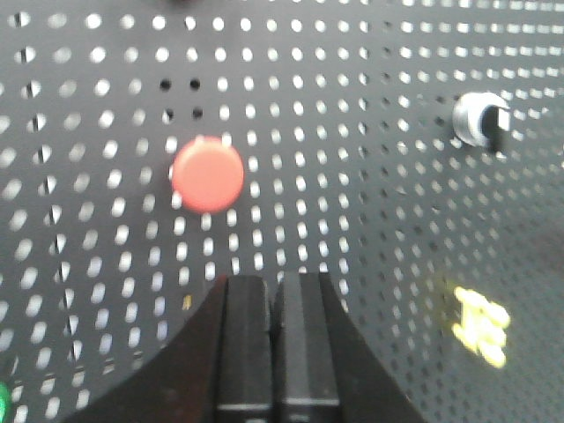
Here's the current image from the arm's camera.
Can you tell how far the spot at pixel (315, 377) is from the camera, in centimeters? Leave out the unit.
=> 7.4
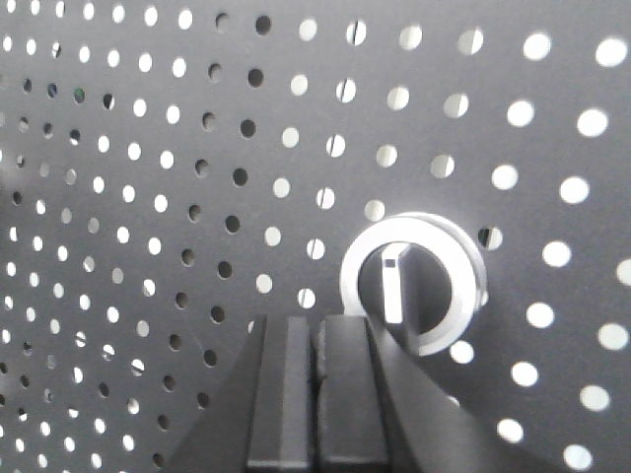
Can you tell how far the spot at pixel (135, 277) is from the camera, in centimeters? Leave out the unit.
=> 19.0
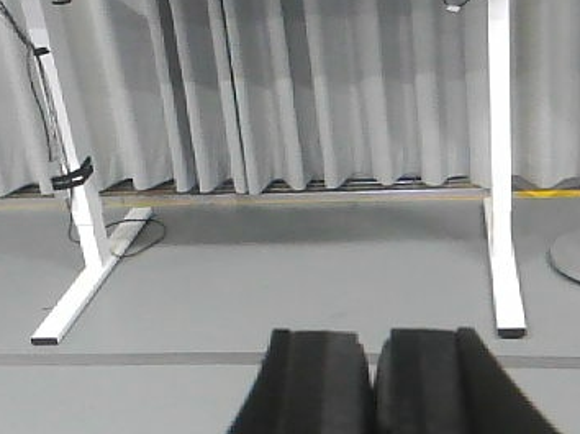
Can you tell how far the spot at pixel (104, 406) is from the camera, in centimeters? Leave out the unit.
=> 168.2
